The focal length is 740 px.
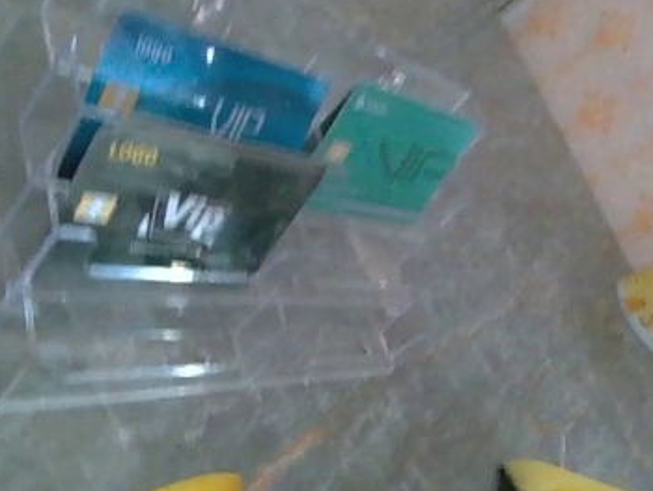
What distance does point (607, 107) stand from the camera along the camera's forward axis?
819 mm

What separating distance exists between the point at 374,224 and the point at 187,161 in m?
0.122

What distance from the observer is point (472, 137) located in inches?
13.02

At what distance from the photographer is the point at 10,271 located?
8.80 inches

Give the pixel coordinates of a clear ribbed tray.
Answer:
[153, 331]

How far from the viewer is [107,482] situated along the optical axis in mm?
232

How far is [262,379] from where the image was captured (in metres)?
0.298

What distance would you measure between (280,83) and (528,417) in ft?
0.934

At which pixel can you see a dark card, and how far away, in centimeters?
(166, 211), 23.1 centimeters

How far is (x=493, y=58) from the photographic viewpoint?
29.30 inches

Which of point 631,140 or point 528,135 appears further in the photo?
point 631,140

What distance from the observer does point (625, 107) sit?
2.643ft

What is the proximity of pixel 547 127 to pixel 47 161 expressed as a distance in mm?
641

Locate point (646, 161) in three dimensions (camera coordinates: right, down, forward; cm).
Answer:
(35.2, -9.2, 78.4)

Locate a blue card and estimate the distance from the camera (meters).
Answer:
[211,88], 0.229 meters

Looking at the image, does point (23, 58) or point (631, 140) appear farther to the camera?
point (631, 140)

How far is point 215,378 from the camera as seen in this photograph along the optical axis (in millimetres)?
282

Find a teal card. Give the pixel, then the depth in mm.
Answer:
[387,163], 304 mm

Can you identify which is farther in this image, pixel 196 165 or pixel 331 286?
pixel 331 286

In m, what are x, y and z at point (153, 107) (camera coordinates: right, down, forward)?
(-0.051, -0.041, 0.219)

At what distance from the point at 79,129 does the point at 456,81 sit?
47.5cm
